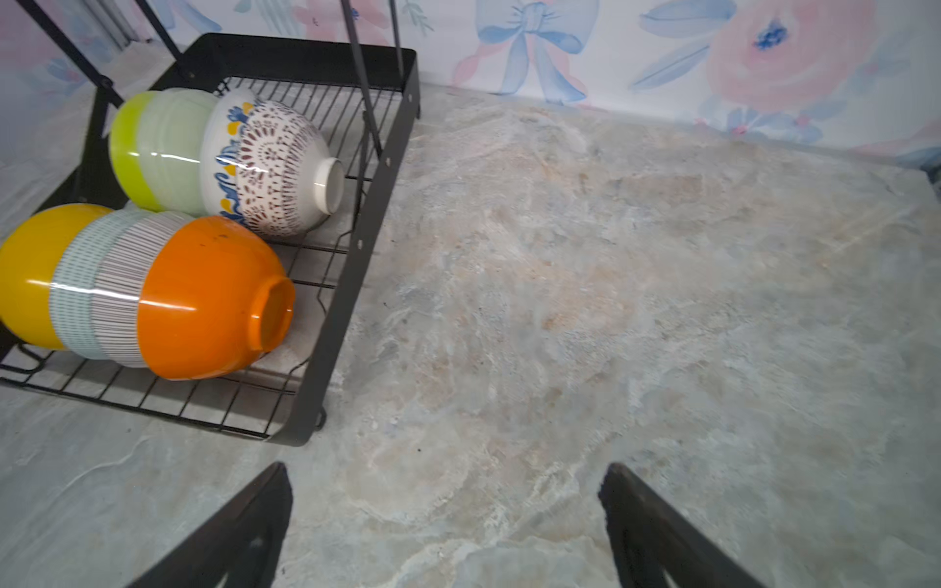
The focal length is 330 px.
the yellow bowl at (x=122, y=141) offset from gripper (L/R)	left by 27 cm
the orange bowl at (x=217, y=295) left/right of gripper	left
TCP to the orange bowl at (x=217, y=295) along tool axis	13 cm
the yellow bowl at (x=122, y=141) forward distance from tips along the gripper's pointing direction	23 cm
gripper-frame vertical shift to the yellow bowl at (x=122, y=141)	up by 7 cm
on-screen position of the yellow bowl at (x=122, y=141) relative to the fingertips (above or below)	above
